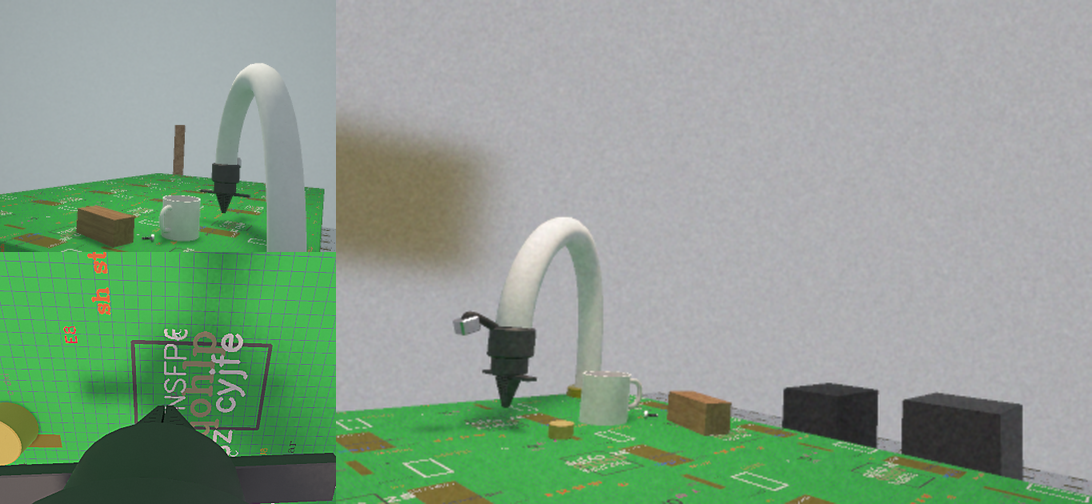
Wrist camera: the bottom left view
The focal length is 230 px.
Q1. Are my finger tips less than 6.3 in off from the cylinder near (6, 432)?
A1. Yes

